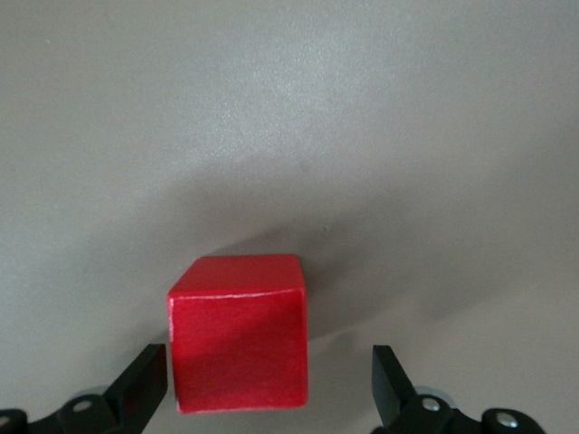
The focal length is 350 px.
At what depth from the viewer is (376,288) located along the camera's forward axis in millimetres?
170

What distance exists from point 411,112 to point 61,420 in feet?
0.556

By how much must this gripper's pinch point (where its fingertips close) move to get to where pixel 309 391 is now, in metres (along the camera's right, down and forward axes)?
(0.019, 0.025, 0.013)

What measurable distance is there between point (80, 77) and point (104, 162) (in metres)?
0.037

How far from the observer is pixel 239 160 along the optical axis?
15.7 centimetres

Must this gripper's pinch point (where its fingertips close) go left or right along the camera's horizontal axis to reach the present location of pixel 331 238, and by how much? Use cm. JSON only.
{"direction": "right", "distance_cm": 2.9}

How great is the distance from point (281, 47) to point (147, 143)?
0.236 ft

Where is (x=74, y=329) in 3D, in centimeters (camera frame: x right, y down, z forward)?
(-10.4, 5.2, 16.6)

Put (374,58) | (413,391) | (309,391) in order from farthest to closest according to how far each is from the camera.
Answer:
(309,391), (374,58), (413,391)

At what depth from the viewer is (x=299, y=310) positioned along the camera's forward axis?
4.72 inches

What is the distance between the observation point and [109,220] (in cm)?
15.9

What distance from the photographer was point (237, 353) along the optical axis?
12.1 centimetres

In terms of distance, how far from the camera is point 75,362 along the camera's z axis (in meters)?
0.169

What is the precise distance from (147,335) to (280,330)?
0.276 feet

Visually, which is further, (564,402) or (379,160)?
(564,402)

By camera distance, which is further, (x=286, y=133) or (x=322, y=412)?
(x=322, y=412)

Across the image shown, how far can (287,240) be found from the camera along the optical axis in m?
0.165

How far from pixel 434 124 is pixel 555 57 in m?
0.061

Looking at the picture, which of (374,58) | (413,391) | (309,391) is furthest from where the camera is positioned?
(309,391)

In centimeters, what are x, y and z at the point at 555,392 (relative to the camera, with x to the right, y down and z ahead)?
(14.0, 9.1, 18.5)

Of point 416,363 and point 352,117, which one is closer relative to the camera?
point 352,117

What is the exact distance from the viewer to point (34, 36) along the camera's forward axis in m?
0.145

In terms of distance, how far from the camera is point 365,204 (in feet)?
0.537

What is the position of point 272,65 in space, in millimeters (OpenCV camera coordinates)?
(-8, -67, 152)

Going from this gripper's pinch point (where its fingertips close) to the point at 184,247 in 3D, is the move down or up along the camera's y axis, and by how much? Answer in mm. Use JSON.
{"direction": "up", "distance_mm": 50}

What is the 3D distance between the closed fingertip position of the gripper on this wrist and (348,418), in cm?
5.9

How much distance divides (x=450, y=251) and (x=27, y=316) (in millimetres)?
204
